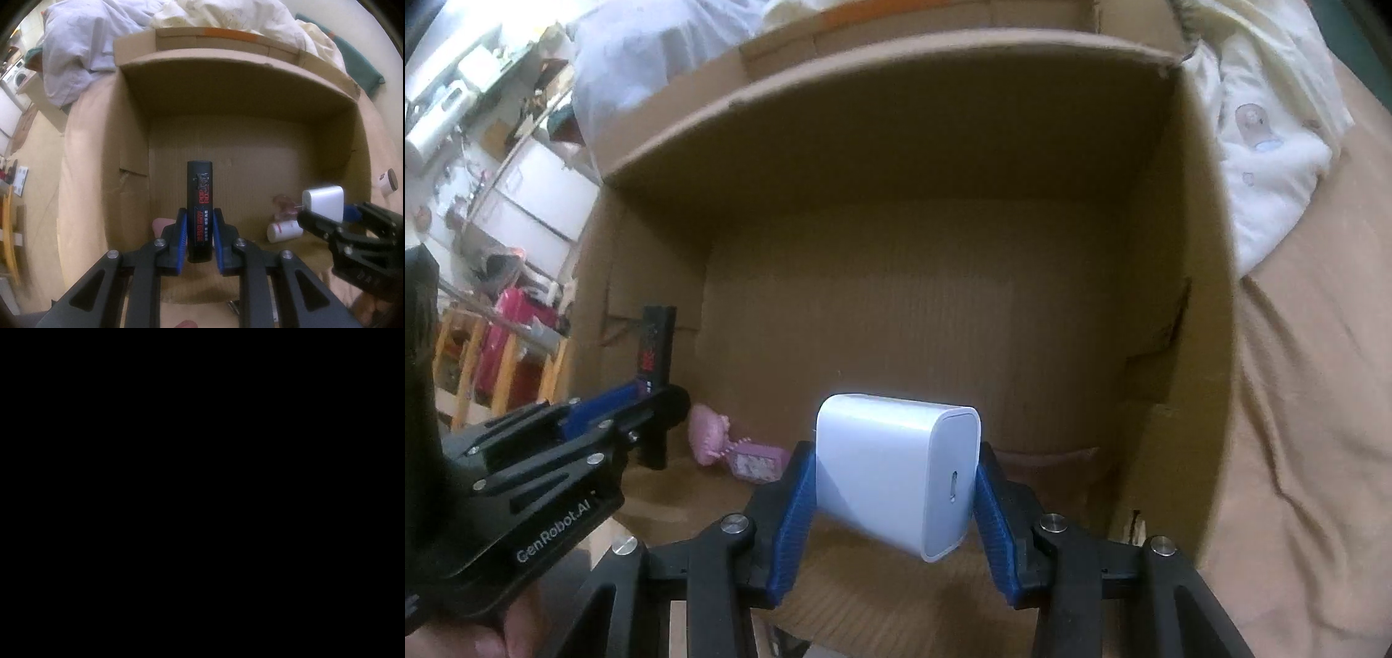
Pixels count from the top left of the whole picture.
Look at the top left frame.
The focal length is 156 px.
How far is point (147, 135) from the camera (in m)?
0.181
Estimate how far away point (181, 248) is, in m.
0.075
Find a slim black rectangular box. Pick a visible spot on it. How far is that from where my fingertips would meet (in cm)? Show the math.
Where the fingertips would meet: pixel (199, 211), depth ≈ 13.1 cm
Slim black rectangular box: pixel (200, 211), depth ≈ 10.4 cm
Ahead = object depth - fingertip depth = 10.4 - 13.1 = -2.7 cm
Right of the fingertips ≈ 0.1 cm
Down from the fingertips ≈ -0.7 cm
Distance = √(ahead² + right² + down²) = √((-2.7)² + 0.1² + (-0.7)²) = 2.8 cm
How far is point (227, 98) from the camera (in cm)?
15.3
